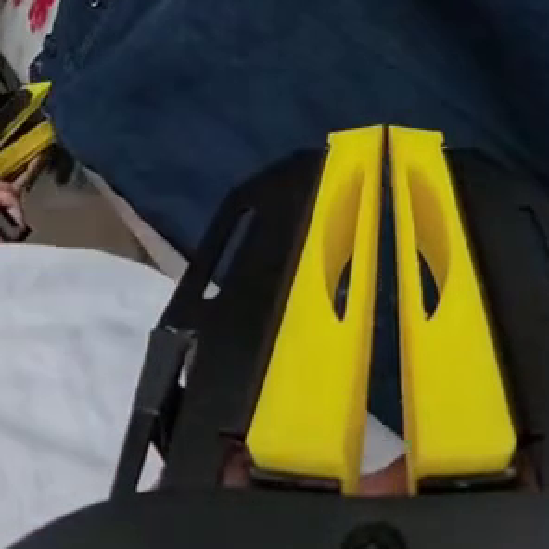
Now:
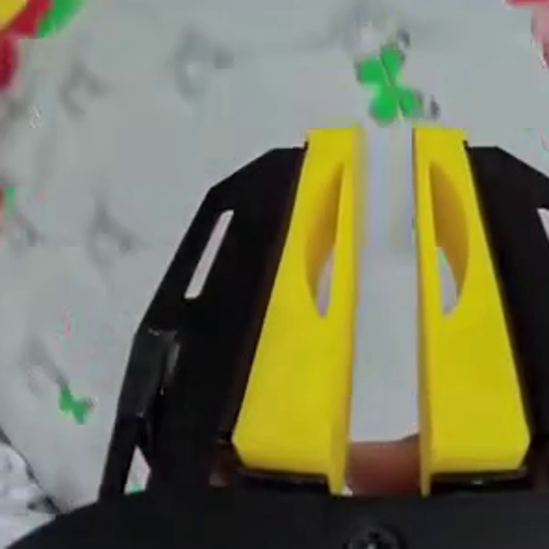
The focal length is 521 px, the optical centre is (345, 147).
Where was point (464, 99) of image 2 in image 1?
out of view
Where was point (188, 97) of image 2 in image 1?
out of view
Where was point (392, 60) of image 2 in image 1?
out of view
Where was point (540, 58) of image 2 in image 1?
out of view
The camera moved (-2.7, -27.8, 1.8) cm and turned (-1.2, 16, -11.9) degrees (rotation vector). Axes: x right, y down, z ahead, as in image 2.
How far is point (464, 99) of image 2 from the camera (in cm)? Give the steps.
Same point in image 1: out of view, so can't triangulate
Estimated depth ~ 25.4 cm
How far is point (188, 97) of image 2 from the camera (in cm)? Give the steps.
Same point in image 1: out of view, so can't triangulate
Estimated depth ~ 32.7 cm
